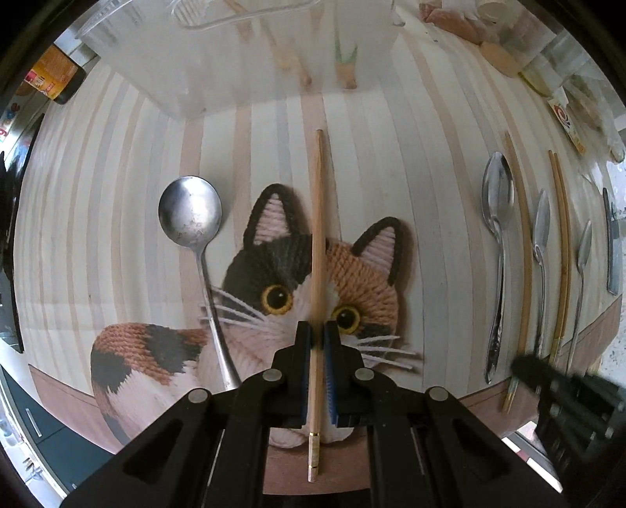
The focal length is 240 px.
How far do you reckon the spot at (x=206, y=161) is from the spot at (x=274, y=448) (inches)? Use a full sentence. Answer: Measured in 3D, the distance from the spot at (x=206, y=161) to the spot at (x=274, y=448) is 7.4 inches.
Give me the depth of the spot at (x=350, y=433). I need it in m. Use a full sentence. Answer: The distance from the camera to the spot at (x=350, y=433) is 0.123 meters.
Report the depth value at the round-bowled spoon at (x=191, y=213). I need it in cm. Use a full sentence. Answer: Along the camera's viewing axis, the round-bowled spoon at (x=191, y=213) is 12.1 centimeters out.
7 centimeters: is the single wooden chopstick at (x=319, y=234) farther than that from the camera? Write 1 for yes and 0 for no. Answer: 1
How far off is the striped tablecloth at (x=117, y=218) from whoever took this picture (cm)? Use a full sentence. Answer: The striped tablecloth at (x=117, y=218) is at a depth of 12.4 centimeters.
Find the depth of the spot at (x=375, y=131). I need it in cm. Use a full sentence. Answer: The camera is separated from the spot at (x=375, y=131) by 12.6 centimeters.
